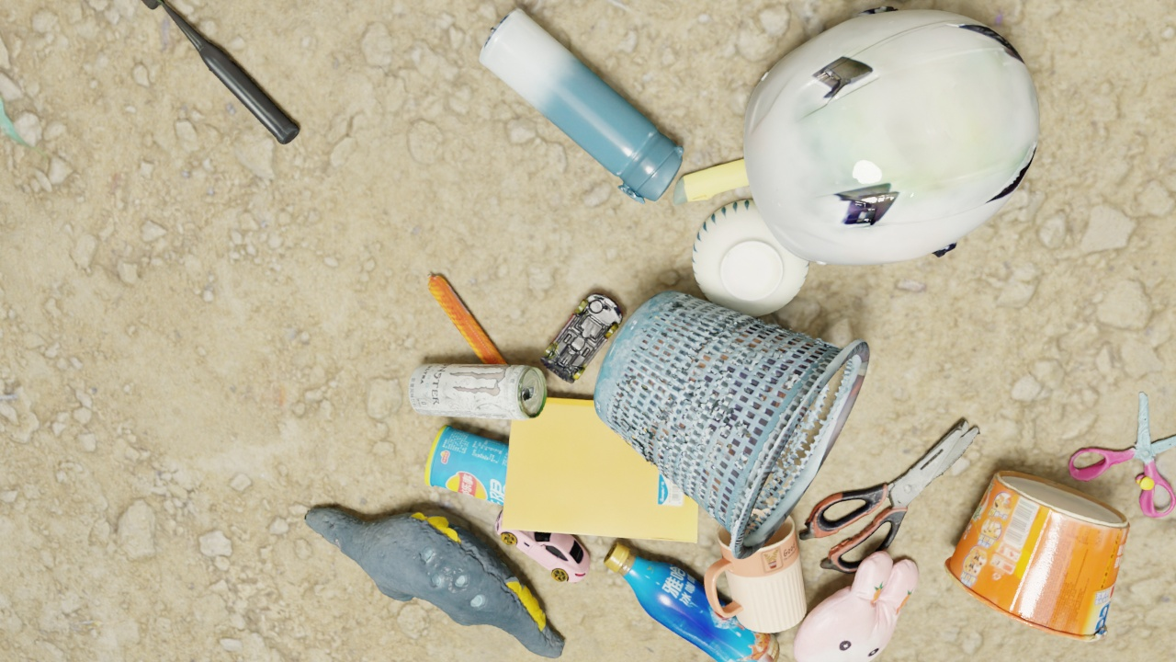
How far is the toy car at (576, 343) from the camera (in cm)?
89.9
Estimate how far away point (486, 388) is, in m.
0.877
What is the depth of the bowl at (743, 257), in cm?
82.7
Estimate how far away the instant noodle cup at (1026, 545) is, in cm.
82.2
